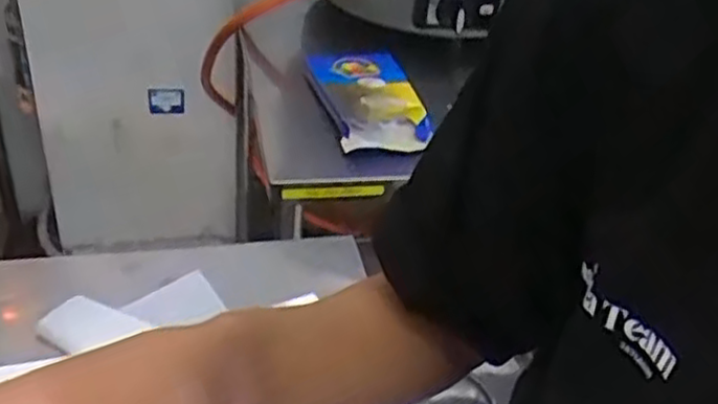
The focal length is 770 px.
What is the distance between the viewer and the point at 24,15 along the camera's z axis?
133.1cm

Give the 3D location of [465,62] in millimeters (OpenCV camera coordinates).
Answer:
(141, -186, 1021)

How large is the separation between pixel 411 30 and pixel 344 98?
179mm

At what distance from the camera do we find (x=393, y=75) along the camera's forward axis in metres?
0.945

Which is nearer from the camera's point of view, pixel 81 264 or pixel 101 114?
pixel 81 264

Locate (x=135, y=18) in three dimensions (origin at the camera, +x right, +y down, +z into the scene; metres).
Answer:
(-0.438, -0.360, 1.506)

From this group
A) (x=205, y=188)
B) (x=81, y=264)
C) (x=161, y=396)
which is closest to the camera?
(x=161, y=396)

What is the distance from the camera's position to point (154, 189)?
1817 mm

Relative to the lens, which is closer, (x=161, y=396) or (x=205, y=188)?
(x=161, y=396)

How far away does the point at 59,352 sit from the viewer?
61.1cm

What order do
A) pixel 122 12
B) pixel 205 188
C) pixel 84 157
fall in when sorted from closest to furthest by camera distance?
pixel 122 12, pixel 84 157, pixel 205 188

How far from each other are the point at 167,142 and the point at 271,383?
1558mm

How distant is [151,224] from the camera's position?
1.854 metres

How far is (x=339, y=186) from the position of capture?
0.838 metres

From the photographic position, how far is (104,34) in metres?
1.486

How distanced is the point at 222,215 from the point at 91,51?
2.031ft

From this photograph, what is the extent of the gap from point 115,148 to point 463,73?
942mm

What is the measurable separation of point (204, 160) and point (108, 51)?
1.310ft

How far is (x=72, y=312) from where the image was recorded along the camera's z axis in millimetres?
626

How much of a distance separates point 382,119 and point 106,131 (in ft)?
3.072

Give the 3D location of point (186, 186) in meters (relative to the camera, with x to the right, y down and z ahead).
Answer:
(-0.420, -0.037, 1.873)

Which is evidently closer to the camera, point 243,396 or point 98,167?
point 243,396

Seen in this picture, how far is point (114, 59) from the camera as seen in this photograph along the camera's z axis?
1.570 meters
